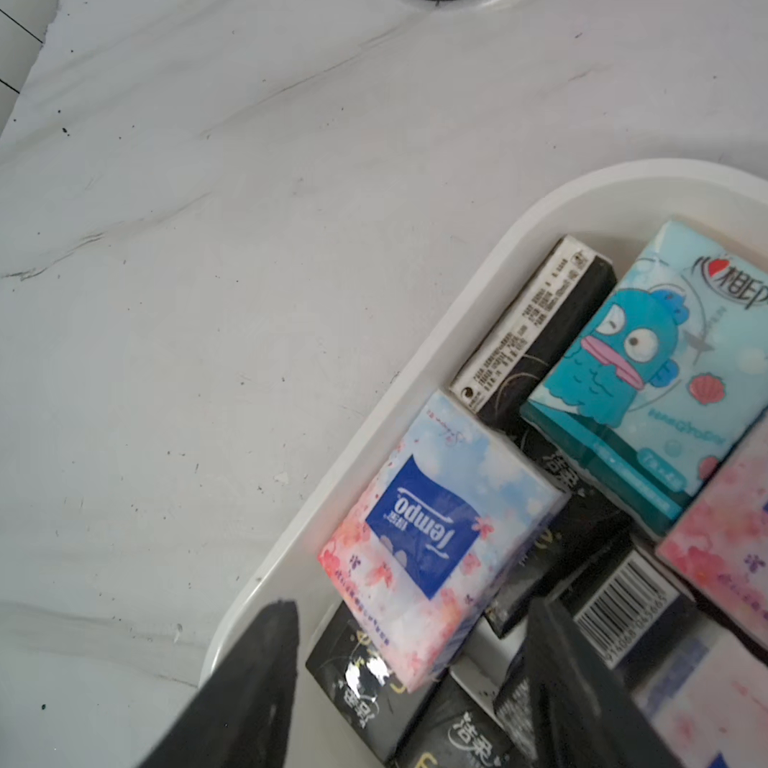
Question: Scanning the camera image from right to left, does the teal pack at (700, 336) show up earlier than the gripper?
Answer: Yes

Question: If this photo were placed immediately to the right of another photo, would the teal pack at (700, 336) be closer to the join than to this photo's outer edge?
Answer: No

